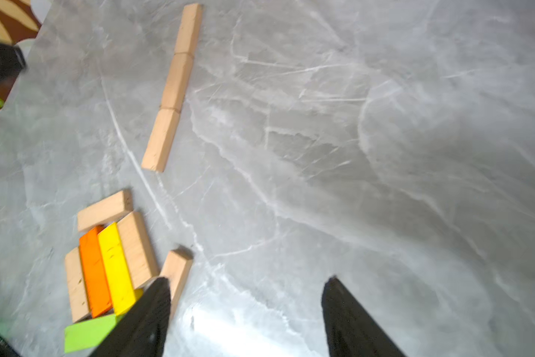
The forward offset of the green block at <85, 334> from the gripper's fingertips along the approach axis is 98 mm.
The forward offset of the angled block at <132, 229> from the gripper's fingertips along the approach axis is 159 mm.
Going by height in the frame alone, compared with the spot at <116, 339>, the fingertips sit higher.
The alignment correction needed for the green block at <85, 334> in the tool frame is 177 mm to the left and 208 mm down.
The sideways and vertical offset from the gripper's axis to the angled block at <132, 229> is 132 mm to the left and 122 mm down.
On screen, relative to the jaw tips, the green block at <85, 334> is lower.
